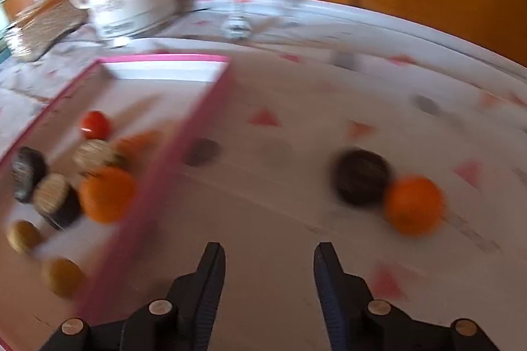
- Test: the small dark round fruit near (360, 172) width greater than 8cm? Answer in JSON.
- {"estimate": false}
- dist the small dark round fruit near (360, 172) to the smaller orange near (414, 203) (centimetres)? Answer in JSON.
- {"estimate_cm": 4.2}
- Which is the more faraway one, the smaller orange near (414, 203) or the small dark round fruit near (360, 172)? Answer in JSON.
- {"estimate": "small dark round fruit"}
